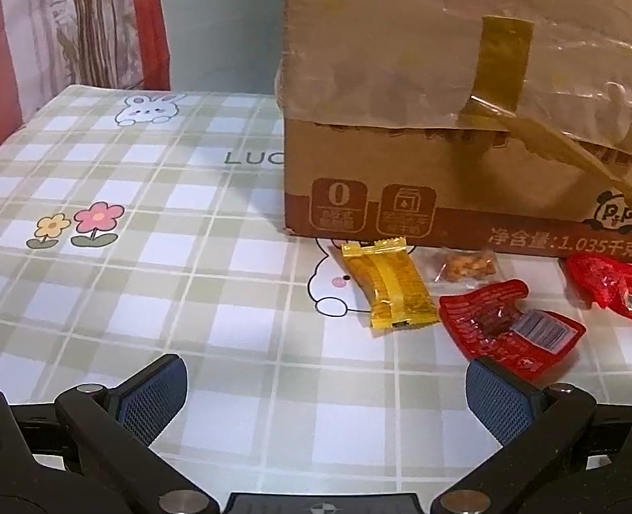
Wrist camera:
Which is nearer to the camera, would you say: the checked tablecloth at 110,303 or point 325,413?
Point 325,413.
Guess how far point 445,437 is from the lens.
0.221 m.
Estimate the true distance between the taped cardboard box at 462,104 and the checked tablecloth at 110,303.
0.238 m.
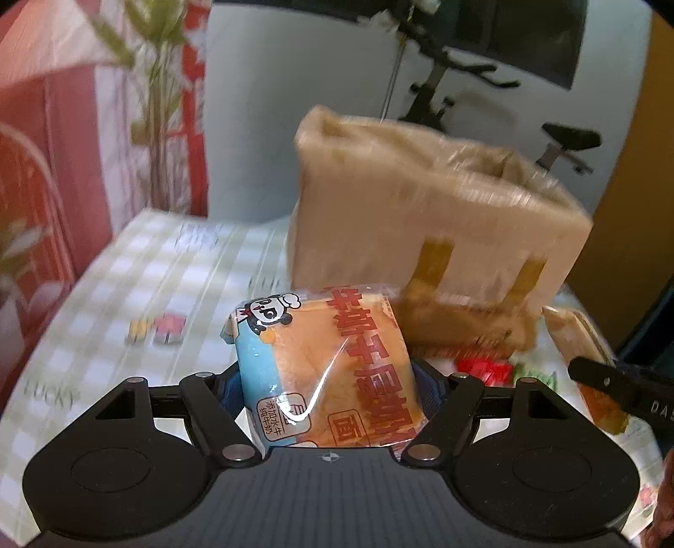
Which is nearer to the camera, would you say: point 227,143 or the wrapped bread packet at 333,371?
The wrapped bread packet at 333,371.
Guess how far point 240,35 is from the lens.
0.793 m.
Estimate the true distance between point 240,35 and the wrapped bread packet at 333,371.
1.160 m.
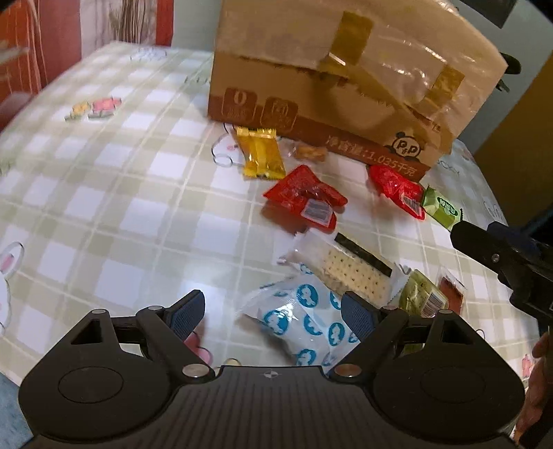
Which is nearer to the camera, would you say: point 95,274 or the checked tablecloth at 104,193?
Point 95,274.
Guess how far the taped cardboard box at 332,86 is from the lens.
0.216 m.
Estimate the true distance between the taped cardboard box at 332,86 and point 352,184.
0.108 m.
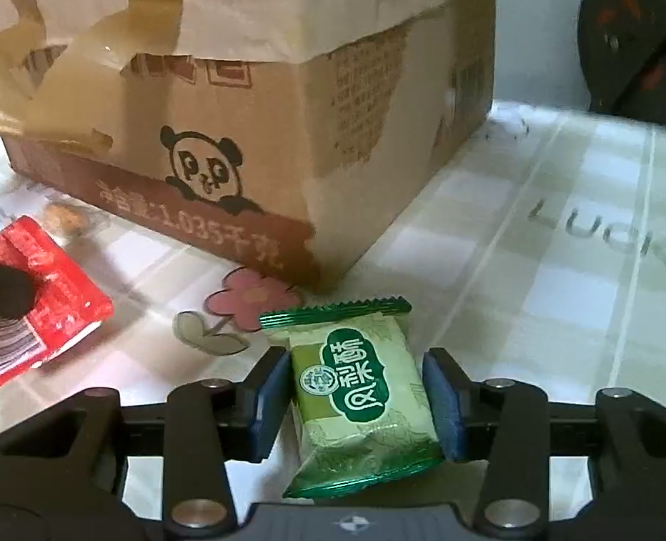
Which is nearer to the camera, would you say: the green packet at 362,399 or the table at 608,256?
The green packet.
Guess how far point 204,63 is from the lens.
0.167 m.
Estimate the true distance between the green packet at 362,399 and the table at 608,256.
0.143 m.
